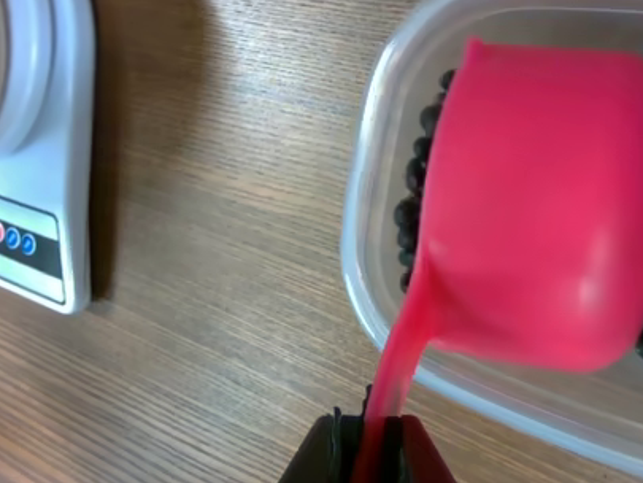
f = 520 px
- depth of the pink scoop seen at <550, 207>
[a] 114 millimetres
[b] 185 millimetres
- [a]
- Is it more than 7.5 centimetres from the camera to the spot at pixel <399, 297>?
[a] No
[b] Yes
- [b]
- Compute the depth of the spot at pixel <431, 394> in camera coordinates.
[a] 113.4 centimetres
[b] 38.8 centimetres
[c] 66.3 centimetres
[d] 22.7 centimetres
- [d]
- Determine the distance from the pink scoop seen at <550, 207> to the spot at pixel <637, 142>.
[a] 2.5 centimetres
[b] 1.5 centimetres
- [a]
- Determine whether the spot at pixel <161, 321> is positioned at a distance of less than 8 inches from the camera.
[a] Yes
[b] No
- [b]
